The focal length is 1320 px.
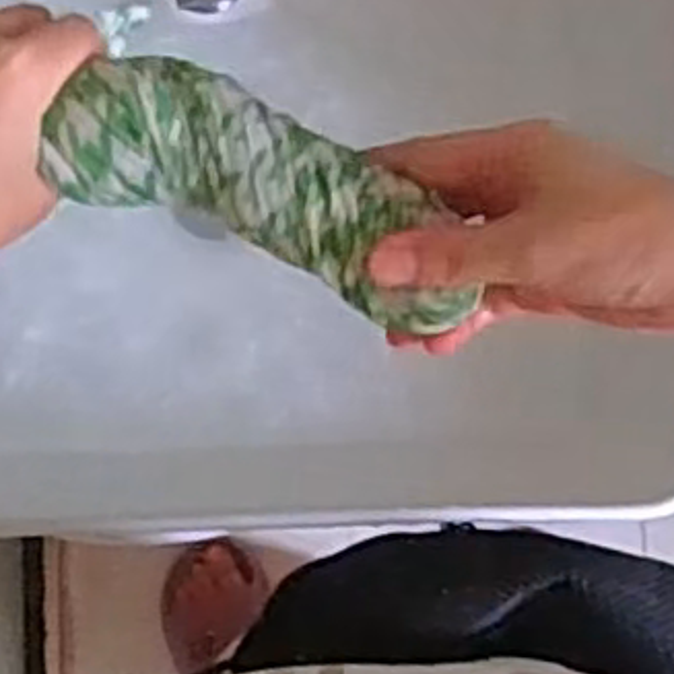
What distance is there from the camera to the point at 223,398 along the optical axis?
0.66 m

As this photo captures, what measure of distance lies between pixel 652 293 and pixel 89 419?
14.13 inches

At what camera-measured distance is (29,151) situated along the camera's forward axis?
0.41m

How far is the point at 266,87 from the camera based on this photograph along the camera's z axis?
66.9 cm

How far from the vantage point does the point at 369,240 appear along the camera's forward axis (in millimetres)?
420

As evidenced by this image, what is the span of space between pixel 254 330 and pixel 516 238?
283 mm

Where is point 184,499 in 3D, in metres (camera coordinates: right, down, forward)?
(-0.077, 0.082, 0.662)

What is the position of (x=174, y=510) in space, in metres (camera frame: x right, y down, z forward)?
(-0.082, 0.087, 0.662)

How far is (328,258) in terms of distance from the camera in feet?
1.39

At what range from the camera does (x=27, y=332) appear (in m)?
0.67

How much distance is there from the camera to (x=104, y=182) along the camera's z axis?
0.43 metres

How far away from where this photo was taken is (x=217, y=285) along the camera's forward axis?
66.7 cm

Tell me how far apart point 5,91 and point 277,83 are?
0.954 ft

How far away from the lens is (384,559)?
581 millimetres

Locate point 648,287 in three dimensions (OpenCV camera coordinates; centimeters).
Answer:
(8.9, -1.4, 38.6)
